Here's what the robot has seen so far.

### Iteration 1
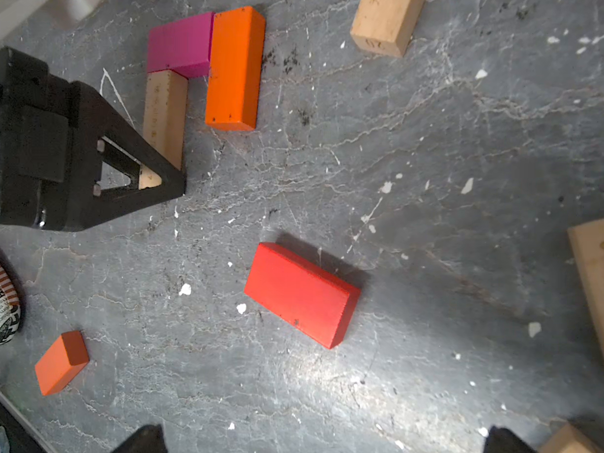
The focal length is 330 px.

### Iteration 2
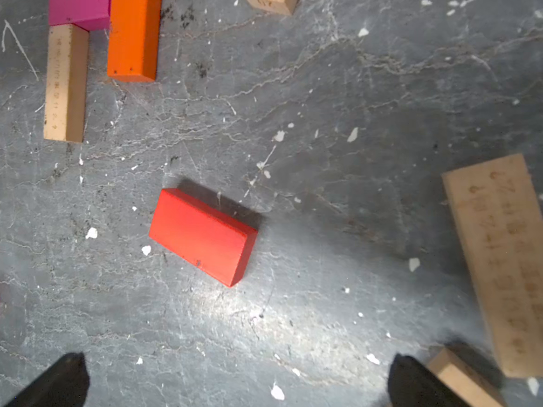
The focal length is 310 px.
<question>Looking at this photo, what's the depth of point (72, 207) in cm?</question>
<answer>22.6</answer>
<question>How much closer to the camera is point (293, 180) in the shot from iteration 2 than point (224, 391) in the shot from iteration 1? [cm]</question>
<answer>4.7</answer>
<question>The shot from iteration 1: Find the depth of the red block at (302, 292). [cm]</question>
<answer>16.9</answer>
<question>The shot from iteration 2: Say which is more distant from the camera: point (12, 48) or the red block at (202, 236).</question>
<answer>point (12, 48)</answer>
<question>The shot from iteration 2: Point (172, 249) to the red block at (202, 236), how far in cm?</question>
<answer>2.2</answer>
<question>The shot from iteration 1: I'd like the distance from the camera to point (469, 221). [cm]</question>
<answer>14.2</answer>
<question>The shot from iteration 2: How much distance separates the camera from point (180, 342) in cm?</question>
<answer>19.8</answer>
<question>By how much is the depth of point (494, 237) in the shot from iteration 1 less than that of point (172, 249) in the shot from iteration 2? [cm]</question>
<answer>4.2</answer>
